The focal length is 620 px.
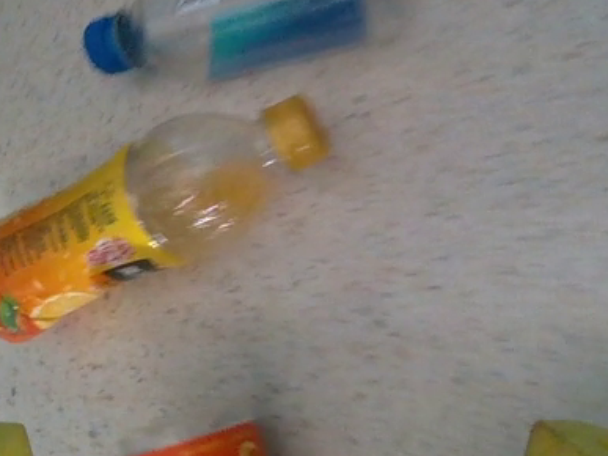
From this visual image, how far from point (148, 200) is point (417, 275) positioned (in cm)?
12.1

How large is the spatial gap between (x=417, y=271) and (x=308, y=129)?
0.08 meters

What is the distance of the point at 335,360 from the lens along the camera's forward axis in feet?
0.91

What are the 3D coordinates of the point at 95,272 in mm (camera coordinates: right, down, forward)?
(-98, 21, 282)

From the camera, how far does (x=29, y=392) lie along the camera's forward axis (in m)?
0.34

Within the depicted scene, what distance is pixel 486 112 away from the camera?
270mm

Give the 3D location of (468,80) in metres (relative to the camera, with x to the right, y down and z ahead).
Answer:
(0.073, -0.065, 0.276)

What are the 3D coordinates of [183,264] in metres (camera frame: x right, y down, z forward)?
(-0.057, 0.017, 0.288)

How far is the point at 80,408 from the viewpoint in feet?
1.07

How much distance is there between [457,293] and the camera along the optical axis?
262mm

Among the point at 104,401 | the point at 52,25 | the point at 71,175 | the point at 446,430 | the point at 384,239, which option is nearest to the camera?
the point at 446,430

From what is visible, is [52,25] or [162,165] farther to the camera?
[52,25]

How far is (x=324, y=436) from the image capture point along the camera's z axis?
0.27 m

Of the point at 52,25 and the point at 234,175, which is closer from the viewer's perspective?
the point at 234,175

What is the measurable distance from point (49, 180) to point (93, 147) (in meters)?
0.04

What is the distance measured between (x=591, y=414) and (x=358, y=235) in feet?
0.38

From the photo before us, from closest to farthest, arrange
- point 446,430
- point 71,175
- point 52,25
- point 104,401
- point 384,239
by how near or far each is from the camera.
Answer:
point 446,430
point 384,239
point 104,401
point 71,175
point 52,25

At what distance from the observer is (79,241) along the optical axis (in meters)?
0.27

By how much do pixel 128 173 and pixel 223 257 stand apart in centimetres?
6.9

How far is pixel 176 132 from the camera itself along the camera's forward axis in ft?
0.88

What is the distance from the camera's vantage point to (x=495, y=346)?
252 millimetres

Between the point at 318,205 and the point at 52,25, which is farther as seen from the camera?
the point at 52,25

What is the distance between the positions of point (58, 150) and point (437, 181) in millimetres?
230
